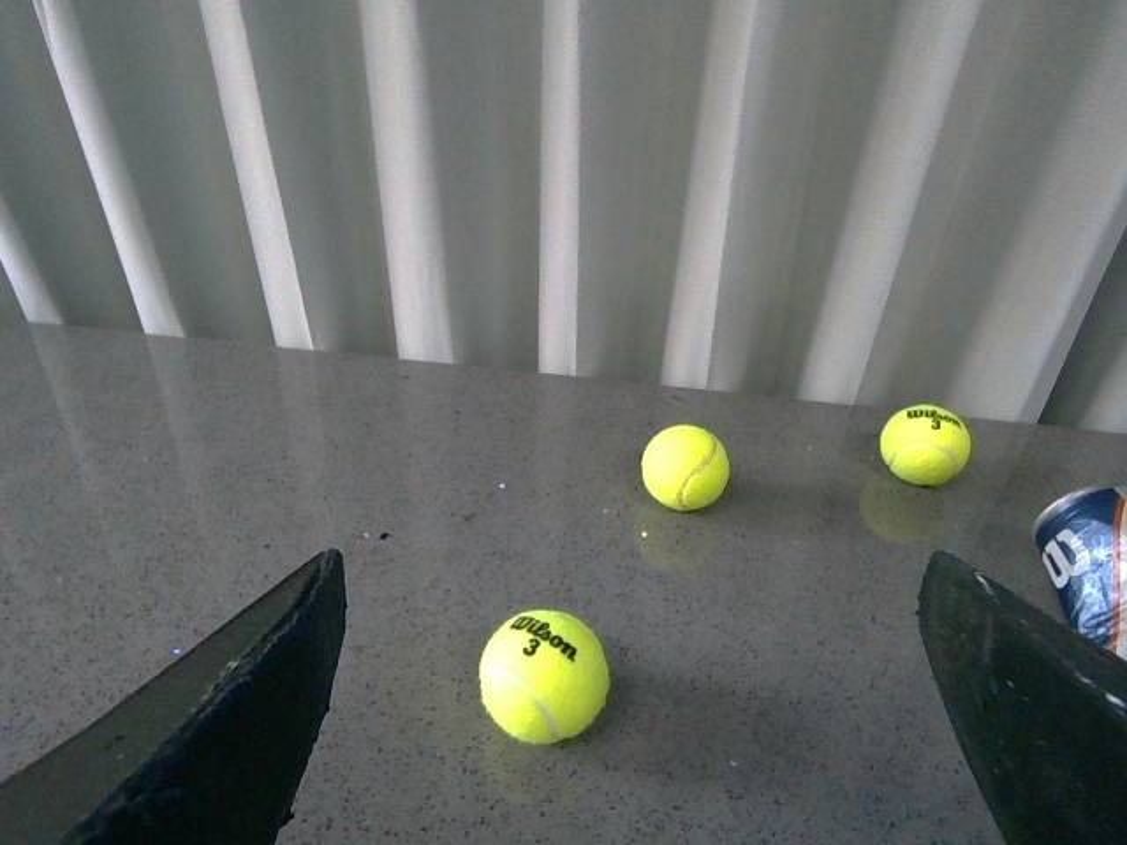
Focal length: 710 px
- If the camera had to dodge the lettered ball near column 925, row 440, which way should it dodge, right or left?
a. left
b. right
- a.
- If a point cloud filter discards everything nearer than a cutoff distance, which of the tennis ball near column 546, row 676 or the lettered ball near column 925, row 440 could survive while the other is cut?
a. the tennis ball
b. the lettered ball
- b.
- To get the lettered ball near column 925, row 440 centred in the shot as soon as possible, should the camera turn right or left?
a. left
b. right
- b.
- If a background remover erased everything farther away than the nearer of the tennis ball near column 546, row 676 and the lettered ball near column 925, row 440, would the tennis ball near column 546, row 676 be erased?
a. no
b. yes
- a.
